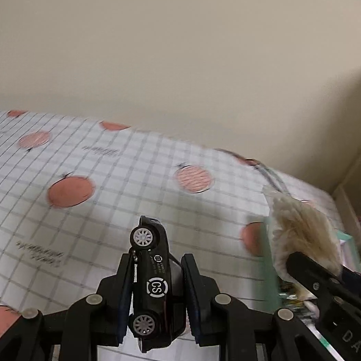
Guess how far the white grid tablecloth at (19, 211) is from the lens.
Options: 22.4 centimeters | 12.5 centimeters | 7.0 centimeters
22.4 centimeters
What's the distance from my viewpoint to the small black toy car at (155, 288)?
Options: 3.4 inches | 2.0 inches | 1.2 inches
3.4 inches
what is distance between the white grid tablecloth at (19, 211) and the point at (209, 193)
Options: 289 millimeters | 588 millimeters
289 millimeters
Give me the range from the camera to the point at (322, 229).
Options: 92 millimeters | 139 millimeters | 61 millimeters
139 millimeters
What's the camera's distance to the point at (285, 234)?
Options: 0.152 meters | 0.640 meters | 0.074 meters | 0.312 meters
0.152 meters
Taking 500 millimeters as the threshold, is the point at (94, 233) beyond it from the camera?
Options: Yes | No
No
